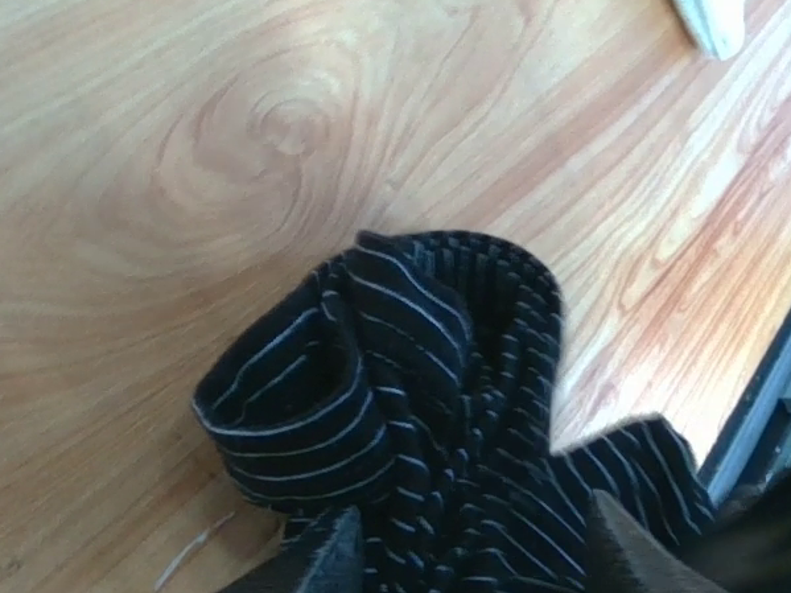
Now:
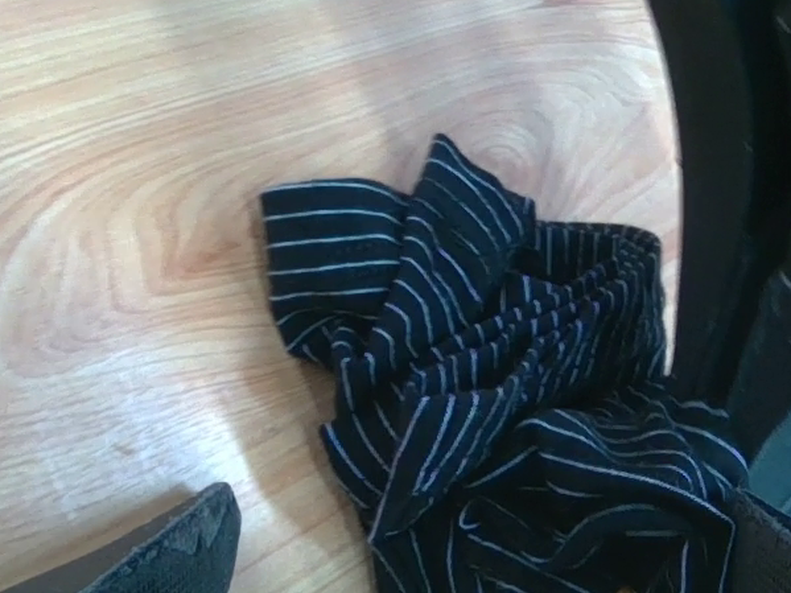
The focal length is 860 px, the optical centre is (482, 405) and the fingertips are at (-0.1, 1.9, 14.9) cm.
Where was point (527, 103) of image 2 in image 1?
[327, 31]
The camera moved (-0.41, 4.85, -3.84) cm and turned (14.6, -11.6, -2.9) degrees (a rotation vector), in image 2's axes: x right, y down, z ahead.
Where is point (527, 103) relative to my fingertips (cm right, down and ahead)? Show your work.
Same point in image 1: (327, 31)
Lens distortion: small
Without the rotation = (327, 31) rotated by (-14.6, 11.6, 2.9) degrees = (520, 271)
Disparity in y = 271 - 103 = 168 px
Pixels from centre = 271 - 405 = -134 px
Depth = (focal length * move down - pixels from centre * move ahead) / disparity = (860 * 4.85 - (-134) * (-3.84)) / 168 = (4171 - 514.56) / 168 = 3656.44 / 168 = 21.8 cm
Right of the camera = (x - centre x) * depth / focal length = (527 - 482) * 21.8 / 860 = 1.1 cm
Down from the camera = (y - centre y) * depth / focal length = (103 - 405) * 21.8 / 860 = -7.7 cm
From the fingertips = (right, down, depth) - fingertips = (1.1, -7.7, 21.8) - (-0.1, 1.9, 14.9) = (1.2, -9.6, 6.9) cm
Between the fingers? no
